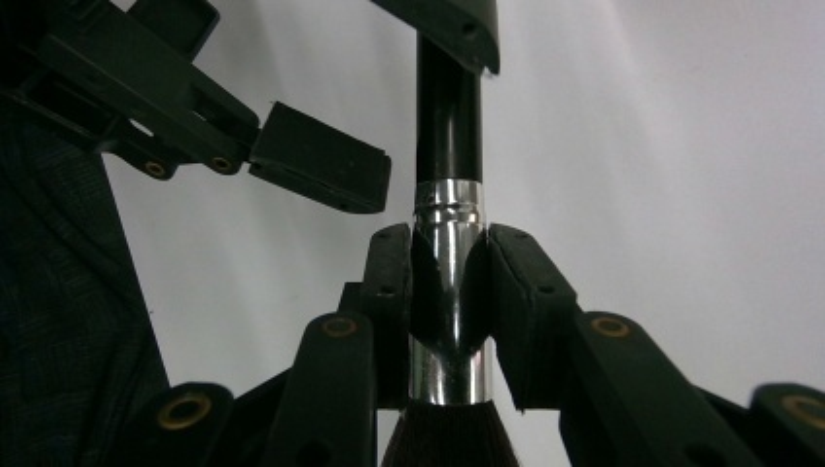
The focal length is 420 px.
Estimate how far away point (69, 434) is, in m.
0.368
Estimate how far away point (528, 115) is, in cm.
19.6
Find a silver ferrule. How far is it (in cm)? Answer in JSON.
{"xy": [448, 316], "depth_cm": 8.1}
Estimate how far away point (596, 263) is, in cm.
19.4
